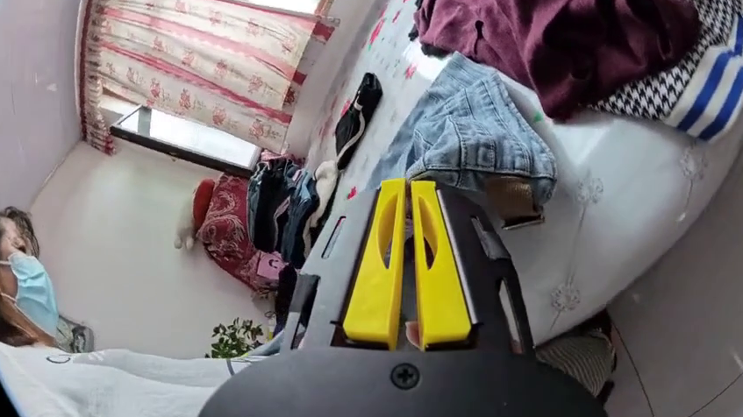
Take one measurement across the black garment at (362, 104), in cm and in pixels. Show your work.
Actual size ≈ 47.2 cm
Edges: (337, 155), (376, 77)
Apparent size = √((376 - 337)² + (155 - 77)²) = 87 px
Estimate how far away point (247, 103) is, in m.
2.289
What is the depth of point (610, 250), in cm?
23.5
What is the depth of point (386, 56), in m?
1.288
